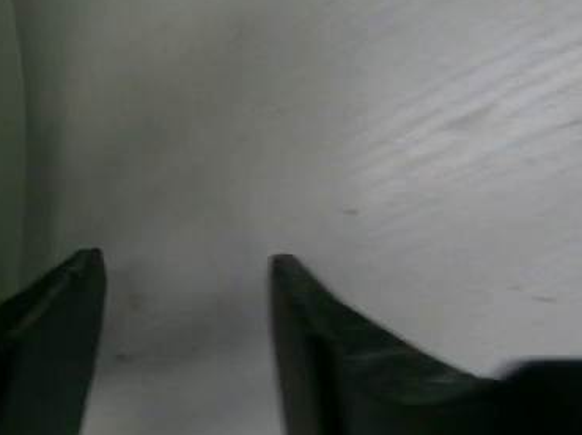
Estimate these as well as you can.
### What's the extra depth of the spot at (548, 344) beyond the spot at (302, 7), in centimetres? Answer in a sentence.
Behind the spot at (302, 7), at a greater camera distance, sits the spot at (548, 344), by 3 centimeters.

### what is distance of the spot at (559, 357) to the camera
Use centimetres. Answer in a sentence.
Seen from the camera, the spot at (559, 357) lies at a depth of 18 centimeters.

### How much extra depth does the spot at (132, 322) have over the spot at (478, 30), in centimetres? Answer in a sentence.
Relative to the spot at (478, 30), the spot at (132, 322) is further back by 3 centimeters.

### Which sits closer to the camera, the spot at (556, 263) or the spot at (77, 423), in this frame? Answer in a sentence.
Between the spot at (556, 263) and the spot at (77, 423), the lens is nearest to the spot at (77, 423).

